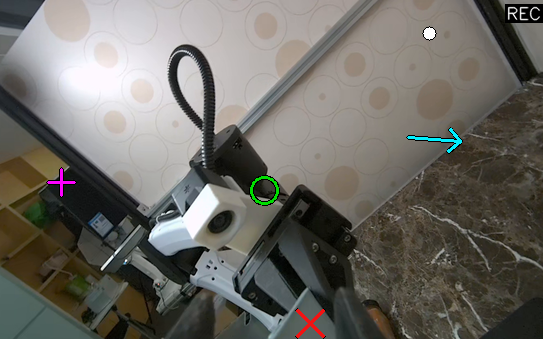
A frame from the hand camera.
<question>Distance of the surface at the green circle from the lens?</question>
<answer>Maybe 12.0in.</answer>
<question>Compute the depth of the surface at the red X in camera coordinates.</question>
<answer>5.9in.</answer>
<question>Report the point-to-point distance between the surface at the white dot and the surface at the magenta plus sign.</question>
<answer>Best guess: 44.2in.</answer>
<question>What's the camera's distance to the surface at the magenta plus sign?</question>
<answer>It's roughly 33.2in from the lens.</answer>
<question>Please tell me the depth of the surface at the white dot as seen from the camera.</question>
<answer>The surface at the white dot sits about 27.0in away.</answer>
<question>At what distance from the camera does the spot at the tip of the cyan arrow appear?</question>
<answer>28.0in or so.</answer>
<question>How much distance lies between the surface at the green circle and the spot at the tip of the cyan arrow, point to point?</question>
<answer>I'd say 25.8in.</answer>
